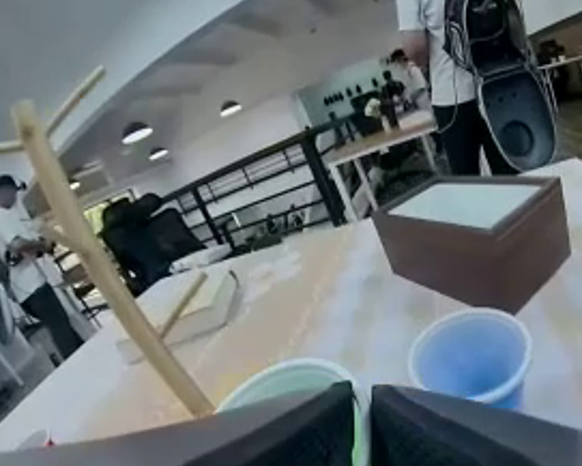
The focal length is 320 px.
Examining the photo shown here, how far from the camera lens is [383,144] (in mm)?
2287

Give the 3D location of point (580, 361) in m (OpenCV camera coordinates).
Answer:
(0.221, 0.105, 0.182)

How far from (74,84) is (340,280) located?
4.398 m

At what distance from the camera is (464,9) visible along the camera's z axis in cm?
103.1

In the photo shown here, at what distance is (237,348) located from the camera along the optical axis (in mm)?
456

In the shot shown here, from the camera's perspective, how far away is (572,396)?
0.165 metres

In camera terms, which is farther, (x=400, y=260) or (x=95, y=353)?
(x=95, y=353)

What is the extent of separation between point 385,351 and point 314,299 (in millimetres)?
185

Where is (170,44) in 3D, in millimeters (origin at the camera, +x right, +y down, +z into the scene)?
(-1206, -1773, 2854)

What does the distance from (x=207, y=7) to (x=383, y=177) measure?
105.87 inches

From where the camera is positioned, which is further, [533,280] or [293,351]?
[293,351]

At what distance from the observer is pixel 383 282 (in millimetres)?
438

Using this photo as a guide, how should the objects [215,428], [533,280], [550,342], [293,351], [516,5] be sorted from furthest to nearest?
[516,5] → [293,351] → [533,280] → [550,342] → [215,428]

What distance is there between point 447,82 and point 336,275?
1242 mm

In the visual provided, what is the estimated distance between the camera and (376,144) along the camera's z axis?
7.626 feet

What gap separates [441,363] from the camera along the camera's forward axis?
194 mm

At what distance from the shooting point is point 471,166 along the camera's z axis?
150.6 cm

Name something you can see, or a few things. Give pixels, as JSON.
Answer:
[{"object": "cup wall", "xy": [314, 383]}]
